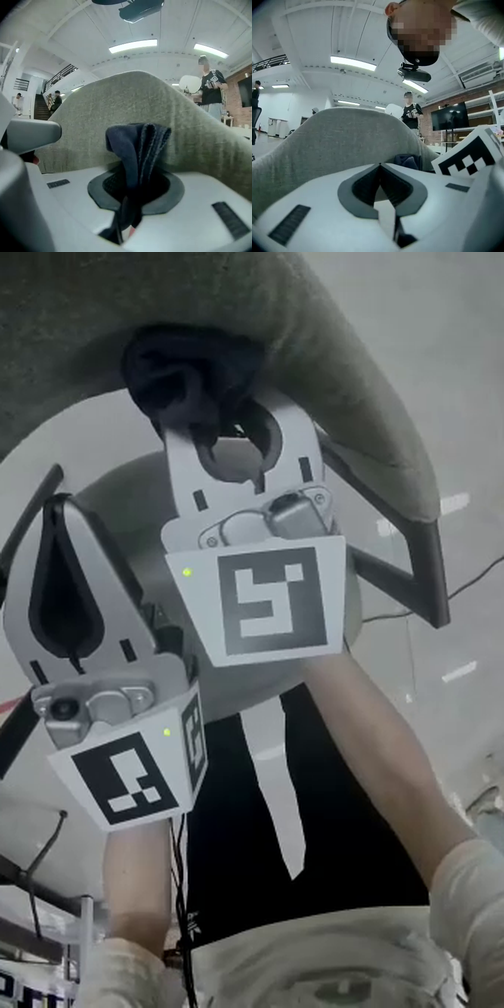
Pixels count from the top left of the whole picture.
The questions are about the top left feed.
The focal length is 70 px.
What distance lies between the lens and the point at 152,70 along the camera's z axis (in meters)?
2.798

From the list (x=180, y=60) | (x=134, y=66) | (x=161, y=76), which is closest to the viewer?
(x=180, y=60)

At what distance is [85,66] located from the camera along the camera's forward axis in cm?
231.2

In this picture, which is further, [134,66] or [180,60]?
[134,66]

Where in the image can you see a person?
[211, 81]

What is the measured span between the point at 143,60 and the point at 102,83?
3.239 meters

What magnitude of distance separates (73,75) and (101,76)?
4.571ft

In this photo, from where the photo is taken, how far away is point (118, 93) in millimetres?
157

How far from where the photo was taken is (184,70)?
2295mm

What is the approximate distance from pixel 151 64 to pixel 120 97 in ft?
11.517

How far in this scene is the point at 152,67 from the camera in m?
2.571

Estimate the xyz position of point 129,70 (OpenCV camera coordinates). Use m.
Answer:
(0.075, -2.550, 2.933)

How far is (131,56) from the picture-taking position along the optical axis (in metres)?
1.979

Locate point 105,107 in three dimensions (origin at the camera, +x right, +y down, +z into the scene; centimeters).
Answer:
(-4.5, -4.1, 16.1)

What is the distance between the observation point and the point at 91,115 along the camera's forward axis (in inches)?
6.62

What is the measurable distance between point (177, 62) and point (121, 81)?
359.7cm

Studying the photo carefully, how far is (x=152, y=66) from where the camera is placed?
250.4cm

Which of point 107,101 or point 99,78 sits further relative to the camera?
point 99,78
